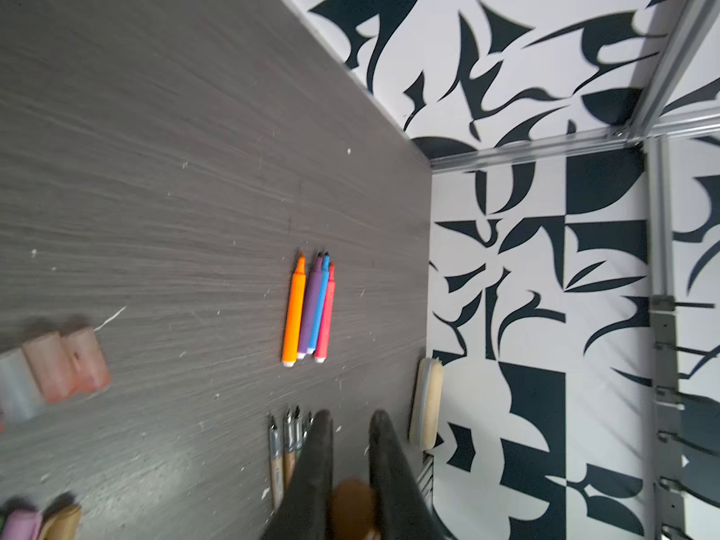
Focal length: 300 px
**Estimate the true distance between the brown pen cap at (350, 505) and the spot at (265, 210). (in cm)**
29.2

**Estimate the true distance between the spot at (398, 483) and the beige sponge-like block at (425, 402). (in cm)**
66.7

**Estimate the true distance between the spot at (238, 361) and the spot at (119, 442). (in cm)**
10.3

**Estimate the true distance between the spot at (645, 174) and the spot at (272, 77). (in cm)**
74.5

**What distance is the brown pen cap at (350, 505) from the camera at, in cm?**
7.3

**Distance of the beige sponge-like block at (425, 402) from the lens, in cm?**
67.9

